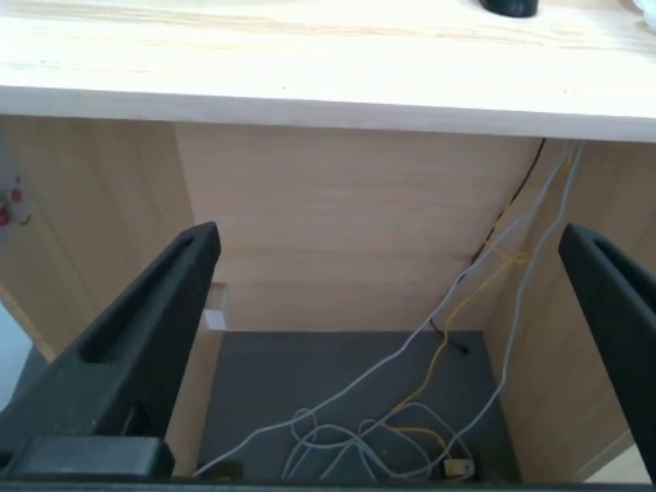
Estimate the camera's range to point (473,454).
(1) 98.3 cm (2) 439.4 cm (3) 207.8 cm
(1)
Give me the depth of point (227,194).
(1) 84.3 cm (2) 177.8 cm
(1)
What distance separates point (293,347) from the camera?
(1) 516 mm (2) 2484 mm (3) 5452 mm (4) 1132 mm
(4)
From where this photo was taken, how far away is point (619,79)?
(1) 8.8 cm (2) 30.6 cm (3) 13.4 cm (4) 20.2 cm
(2)
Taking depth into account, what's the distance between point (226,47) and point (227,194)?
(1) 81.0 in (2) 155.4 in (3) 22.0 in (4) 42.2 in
(3)
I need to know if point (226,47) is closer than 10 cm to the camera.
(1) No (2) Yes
(1)
